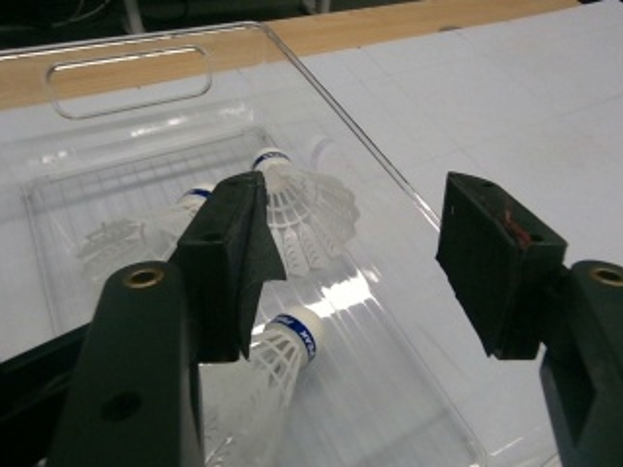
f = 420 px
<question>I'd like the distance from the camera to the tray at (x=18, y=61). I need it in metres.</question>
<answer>0.204 metres</answer>
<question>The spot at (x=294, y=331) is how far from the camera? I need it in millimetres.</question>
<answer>207 millimetres</answer>
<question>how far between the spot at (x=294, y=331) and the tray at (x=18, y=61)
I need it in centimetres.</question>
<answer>18.4 centimetres</answer>
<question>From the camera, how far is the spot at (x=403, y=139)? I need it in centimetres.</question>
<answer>32.0 centimetres</answer>
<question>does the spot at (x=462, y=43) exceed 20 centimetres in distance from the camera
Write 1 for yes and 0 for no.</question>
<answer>1</answer>
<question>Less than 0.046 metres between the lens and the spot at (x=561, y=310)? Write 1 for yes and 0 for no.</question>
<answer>0</answer>
